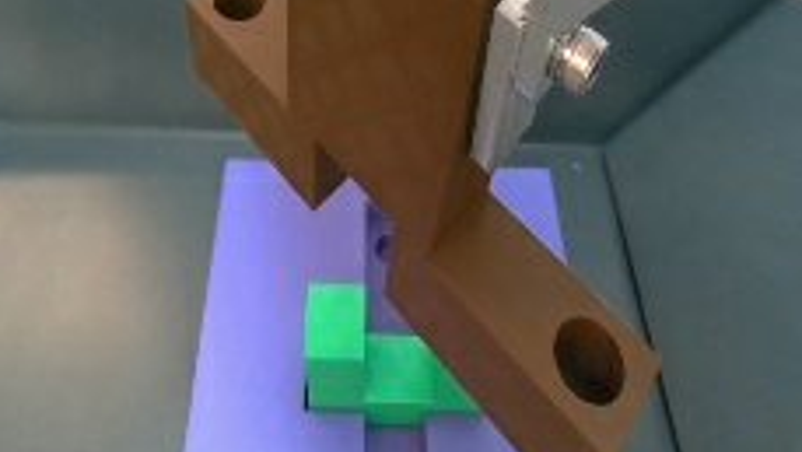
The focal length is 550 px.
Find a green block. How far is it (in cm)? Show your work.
Location: (337, 313)
Endpoints: (306, 346), (365, 346)
Span in pixels = 365 − 306 = 59 px
Real span ≈ 2.9 cm
Distance = focal length × real span / span in pixels = 550 × 2.9 / 59 = 27.0 cm
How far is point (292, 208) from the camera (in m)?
0.367
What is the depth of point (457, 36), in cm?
11.3
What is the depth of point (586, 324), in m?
0.152
